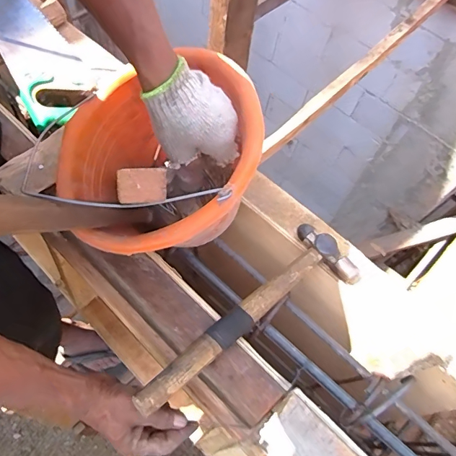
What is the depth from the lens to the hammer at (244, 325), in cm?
49.5
